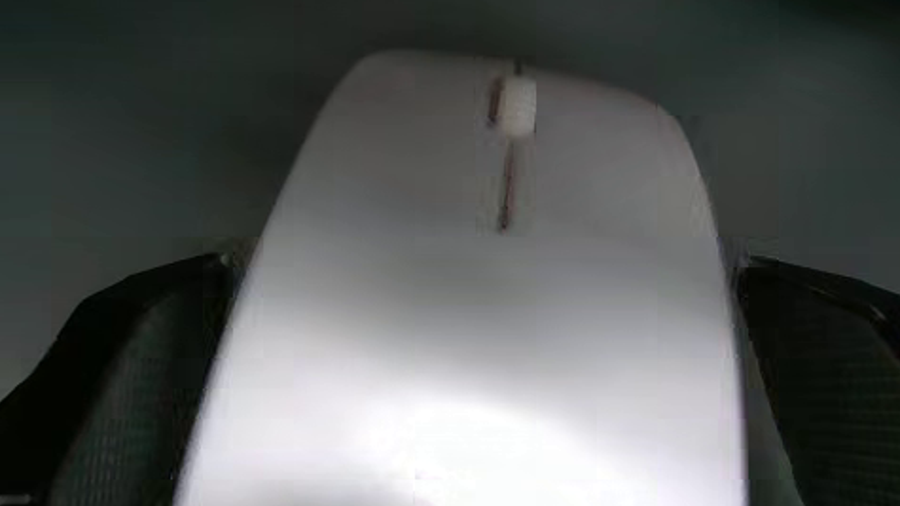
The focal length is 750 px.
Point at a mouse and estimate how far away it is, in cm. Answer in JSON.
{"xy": [467, 444], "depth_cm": 7.1}
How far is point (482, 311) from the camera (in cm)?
7.9
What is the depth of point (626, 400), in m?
0.074
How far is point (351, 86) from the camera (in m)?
0.101
